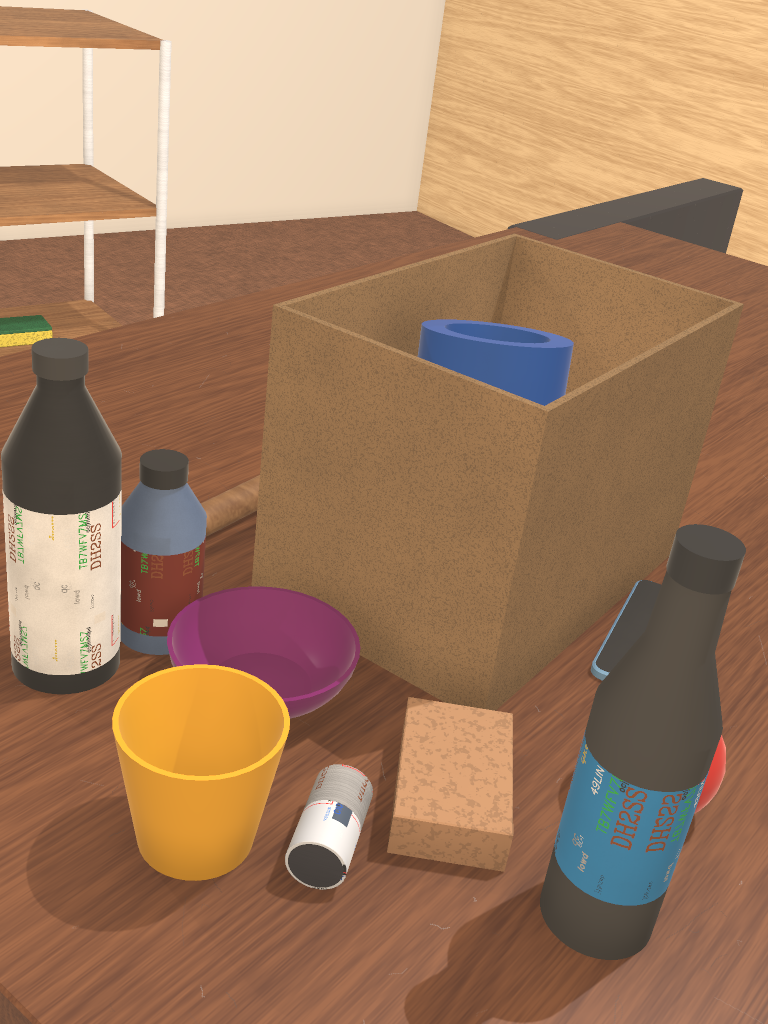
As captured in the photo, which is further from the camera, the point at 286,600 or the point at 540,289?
the point at 540,289

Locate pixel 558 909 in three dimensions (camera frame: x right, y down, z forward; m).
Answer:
(0.089, 0.203, 0.572)

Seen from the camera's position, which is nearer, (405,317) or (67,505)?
(67,505)

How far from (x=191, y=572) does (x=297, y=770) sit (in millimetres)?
147

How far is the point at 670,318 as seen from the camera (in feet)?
2.84

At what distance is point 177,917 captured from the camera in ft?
1.84

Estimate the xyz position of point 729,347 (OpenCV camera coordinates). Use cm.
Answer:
(26.0, -12.4, 84.5)

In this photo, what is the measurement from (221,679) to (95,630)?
118mm

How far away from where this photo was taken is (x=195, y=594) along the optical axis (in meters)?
0.73

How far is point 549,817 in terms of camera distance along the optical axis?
2.142 ft

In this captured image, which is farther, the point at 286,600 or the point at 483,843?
the point at 286,600

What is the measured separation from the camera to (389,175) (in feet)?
16.36

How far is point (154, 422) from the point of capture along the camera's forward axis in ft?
3.40

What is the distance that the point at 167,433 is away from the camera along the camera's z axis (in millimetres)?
1020

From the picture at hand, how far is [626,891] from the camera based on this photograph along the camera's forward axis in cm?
54.5

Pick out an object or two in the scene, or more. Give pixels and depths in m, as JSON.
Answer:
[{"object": "box", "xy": [454, 785], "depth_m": 0.625}]

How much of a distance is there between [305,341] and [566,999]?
0.40 meters

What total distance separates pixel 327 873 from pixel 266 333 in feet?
2.61
